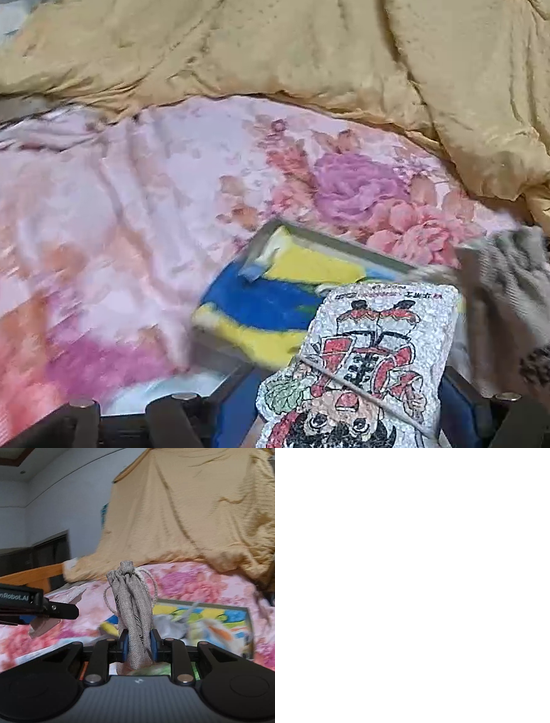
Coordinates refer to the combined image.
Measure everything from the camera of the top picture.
> how about the pink floral bedspread at (90, 219), is it farther than 20 cm from the camera
Reply YES or NO.
YES
> What's the depth to the point at (432, 328), in cm?
13.0
> Give me the depth of the point at (493, 150). Use cm.
59.9
> Give the depth of the point at (122, 330) relative to the camera. Use cm.
31.9
> Give me the range from the camera to the point at (98, 37). Use cm.
71.2
> Can you tell me which is farther away, the point at (151, 249) or the point at (169, 170)?
point at (169, 170)
> depth from camera for the point at (79, 347)
Use cm.
27.9
> How far do you reckon the point at (122, 330) is from the pink floral bedspread at (90, 219), in cm?
13.0
